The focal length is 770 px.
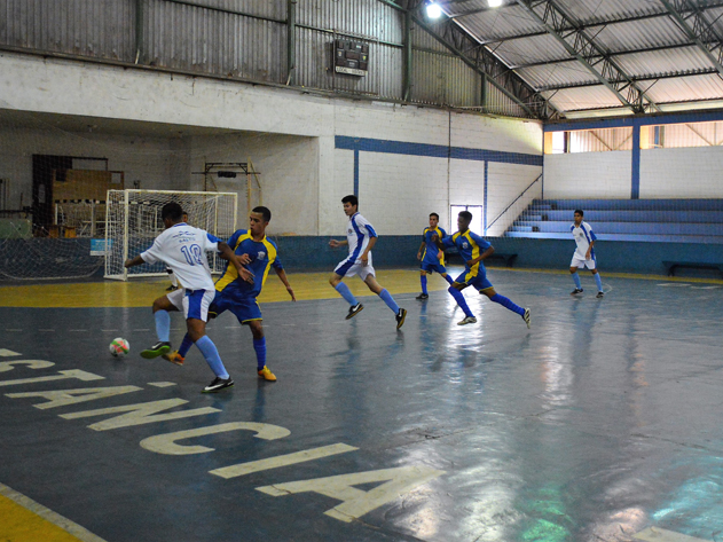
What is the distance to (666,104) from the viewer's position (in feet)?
112

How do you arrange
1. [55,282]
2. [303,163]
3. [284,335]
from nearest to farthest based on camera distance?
[284,335] < [55,282] < [303,163]

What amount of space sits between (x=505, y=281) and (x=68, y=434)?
19369mm

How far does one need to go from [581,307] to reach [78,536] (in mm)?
14127

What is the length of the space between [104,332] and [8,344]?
1.55 m

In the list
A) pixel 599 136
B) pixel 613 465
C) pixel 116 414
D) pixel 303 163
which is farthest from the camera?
pixel 599 136

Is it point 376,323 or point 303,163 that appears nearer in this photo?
point 376,323

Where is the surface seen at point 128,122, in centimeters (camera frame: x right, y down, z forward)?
(-767, -491, 2522)

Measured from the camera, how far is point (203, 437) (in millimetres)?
6251

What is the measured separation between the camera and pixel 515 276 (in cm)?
2656

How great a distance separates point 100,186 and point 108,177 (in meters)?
0.48

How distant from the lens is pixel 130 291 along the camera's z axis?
19.0 metres

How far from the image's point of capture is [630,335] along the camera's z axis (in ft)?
41.4

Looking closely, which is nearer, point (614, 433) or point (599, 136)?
point (614, 433)

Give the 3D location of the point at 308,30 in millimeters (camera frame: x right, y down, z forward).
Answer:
(-2013, -9187, 29266)

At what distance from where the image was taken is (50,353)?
10.0m

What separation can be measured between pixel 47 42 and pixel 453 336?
685 inches

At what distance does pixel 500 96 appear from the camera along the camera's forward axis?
120ft

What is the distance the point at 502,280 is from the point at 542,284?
1.90 metres

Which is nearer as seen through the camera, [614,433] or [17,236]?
[614,433]

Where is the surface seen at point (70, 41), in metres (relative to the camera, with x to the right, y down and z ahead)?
(-9.00, -7.08, 23.63)

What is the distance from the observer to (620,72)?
33.0 meters

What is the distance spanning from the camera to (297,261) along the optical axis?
95.1 feet
